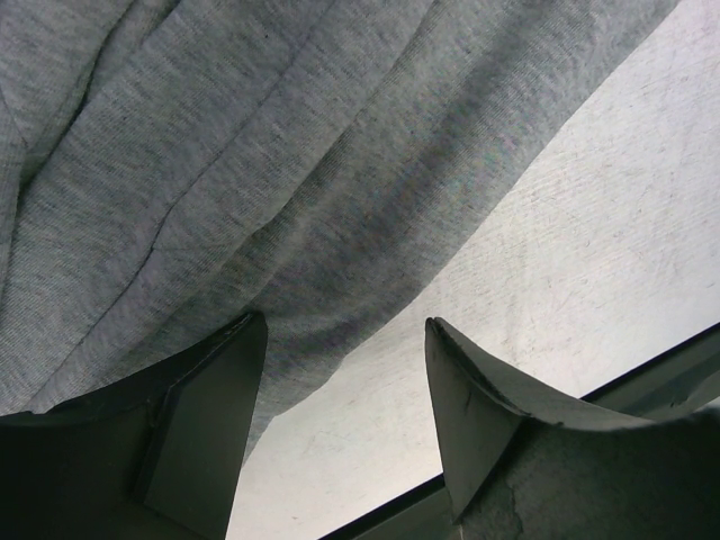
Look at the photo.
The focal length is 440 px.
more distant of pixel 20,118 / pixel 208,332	Pixel 208,332.
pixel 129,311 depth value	0.123 m.
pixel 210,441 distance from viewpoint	0.101 m.
